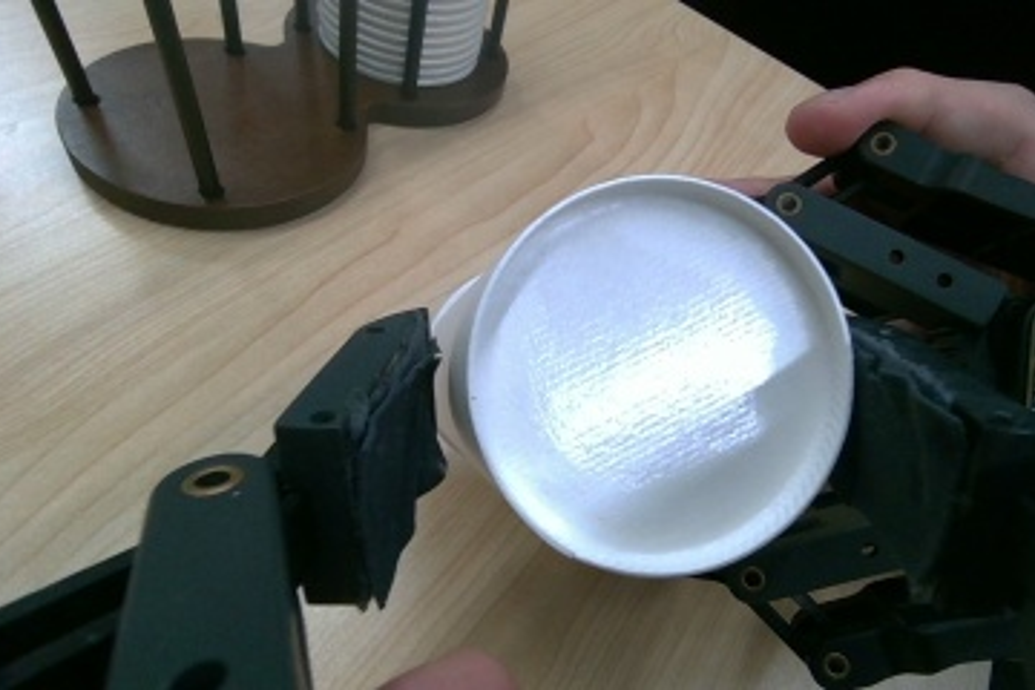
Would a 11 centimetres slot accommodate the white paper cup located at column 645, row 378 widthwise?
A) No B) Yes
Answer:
B
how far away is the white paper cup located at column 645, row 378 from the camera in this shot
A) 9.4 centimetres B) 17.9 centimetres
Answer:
A
